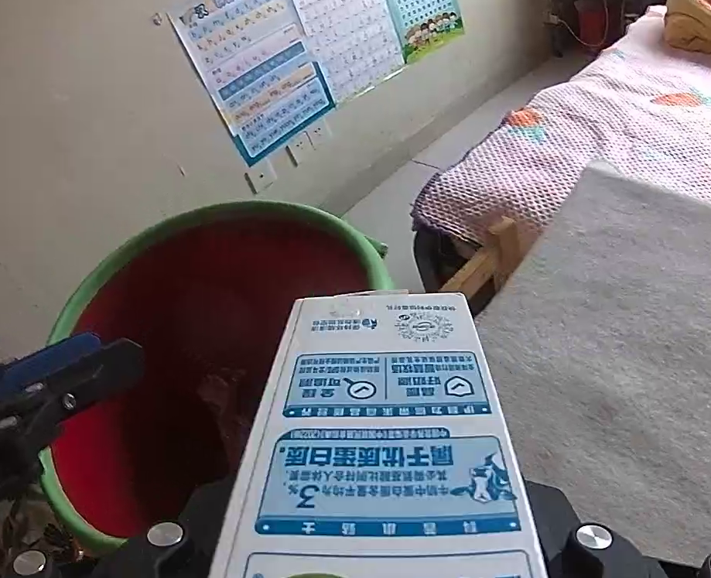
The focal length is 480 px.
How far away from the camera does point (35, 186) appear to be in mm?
1026

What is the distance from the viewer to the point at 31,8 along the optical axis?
0.822 m

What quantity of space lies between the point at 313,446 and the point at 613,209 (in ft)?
0.918

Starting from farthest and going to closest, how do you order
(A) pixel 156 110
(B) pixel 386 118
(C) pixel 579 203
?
(B) pixel 386 118 → (A) pixel 156 110 → (C) pixel 579 203

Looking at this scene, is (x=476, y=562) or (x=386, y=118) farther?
(x=386, y=118)

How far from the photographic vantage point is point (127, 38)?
103.7cm

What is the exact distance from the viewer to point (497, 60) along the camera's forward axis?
2005mm

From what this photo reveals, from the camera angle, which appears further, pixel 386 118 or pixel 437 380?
pixel 386 118

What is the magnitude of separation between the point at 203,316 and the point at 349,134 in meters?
1.427

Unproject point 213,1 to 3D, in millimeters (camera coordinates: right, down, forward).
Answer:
(-411, -831, 1143)

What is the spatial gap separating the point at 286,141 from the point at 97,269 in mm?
1295

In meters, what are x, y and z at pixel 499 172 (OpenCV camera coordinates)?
(0.267, -0.221, 0.848)

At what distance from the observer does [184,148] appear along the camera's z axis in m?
1.285

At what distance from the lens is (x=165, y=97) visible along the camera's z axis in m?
1.187

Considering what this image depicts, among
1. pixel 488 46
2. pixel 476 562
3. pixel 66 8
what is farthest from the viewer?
pixel 488 46

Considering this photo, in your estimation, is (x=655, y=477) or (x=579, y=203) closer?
(x=655, y=477)

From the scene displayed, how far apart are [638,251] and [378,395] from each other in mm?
234

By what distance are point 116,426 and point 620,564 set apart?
336 millimetres

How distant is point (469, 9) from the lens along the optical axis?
1.774 metres

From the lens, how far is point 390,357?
0.110 meters

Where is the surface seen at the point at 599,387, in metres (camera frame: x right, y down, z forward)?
(0.119, 0.046, 0.207)

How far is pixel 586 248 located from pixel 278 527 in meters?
0.260

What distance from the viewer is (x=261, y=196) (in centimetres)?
152.1
